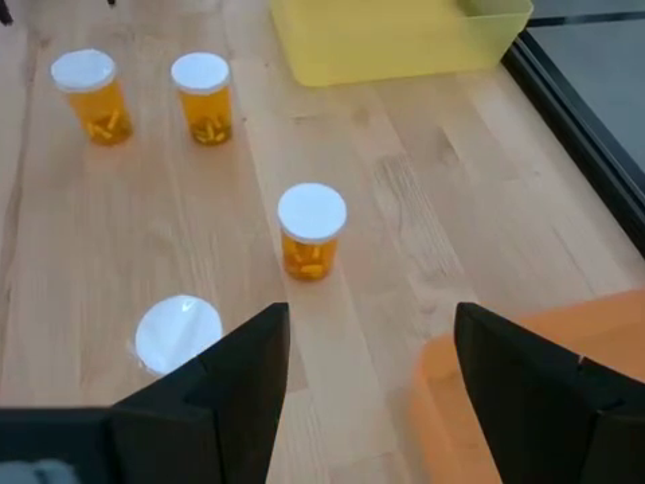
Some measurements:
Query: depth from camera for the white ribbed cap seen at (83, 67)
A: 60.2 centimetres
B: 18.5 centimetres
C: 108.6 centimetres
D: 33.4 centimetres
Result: D
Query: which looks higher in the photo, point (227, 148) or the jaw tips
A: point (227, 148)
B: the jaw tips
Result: A
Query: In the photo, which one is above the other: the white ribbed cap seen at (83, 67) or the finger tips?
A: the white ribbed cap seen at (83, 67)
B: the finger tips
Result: A
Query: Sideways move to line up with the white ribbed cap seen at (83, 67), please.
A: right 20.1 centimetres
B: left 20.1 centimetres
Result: B
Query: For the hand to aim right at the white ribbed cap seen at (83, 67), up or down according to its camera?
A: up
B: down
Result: A
